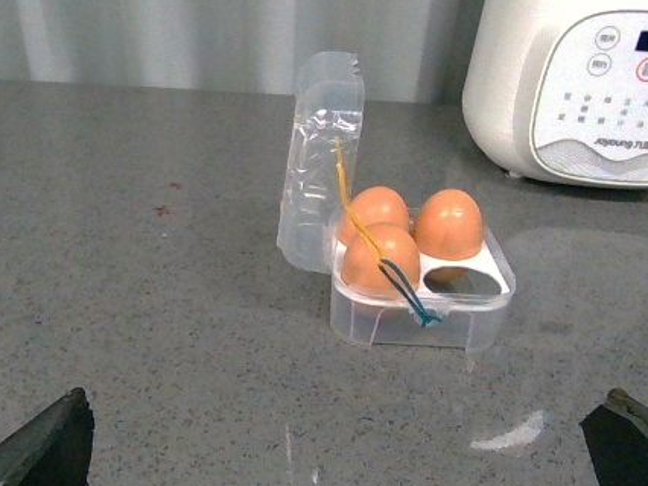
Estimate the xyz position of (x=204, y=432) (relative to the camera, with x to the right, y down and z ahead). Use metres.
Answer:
(-0.053, 0.084, 0.263)

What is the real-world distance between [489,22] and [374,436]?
0.418 meters

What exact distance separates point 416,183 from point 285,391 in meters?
0.301

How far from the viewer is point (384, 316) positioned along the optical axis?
321mm

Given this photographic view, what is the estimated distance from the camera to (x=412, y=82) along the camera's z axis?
2.490 ft

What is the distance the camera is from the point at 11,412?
0.862ft

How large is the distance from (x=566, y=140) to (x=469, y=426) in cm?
30.5

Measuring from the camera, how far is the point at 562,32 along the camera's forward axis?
0.471 metres

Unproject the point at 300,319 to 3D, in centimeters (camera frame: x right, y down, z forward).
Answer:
(-1.4, 4.4, 34.6)

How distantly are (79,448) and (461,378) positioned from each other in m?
0.249

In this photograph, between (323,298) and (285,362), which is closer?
(285,362)

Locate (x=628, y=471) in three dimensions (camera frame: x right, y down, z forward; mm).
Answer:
(46, 34, 91)

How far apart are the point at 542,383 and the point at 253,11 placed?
1.846ft

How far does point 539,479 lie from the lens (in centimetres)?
25.7

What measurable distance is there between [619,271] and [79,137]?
0.490m

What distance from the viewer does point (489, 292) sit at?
1.118 ft

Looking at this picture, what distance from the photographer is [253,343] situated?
32.2 centimetres

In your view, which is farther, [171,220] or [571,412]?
[171,220]

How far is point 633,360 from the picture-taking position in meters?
0.340

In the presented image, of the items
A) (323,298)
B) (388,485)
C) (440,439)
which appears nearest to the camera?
(388,485)

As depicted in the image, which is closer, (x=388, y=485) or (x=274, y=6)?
(x=388, y=485)

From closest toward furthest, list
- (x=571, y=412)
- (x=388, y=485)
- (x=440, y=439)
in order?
(x=388, y=485), (x=440, y=439), (x=571, y=412)

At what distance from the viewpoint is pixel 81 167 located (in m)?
0.523
